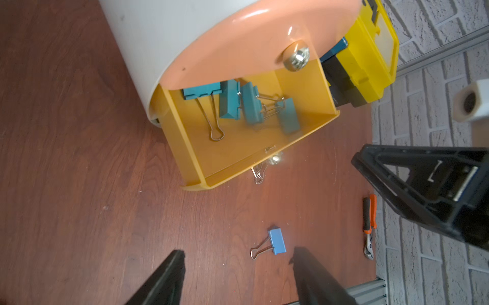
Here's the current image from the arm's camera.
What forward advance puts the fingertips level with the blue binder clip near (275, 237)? 19.3cm
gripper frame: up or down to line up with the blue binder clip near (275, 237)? Down
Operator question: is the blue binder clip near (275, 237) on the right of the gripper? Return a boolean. True
